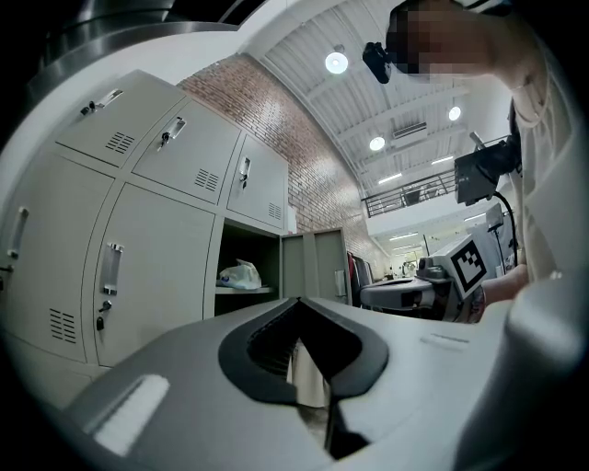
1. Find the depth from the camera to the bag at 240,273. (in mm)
446
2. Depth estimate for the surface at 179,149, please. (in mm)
305
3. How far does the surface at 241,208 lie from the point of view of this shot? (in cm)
45.7
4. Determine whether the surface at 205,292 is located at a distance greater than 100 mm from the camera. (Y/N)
Y.
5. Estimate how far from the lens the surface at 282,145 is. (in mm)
1546
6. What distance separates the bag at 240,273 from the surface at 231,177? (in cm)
34.0
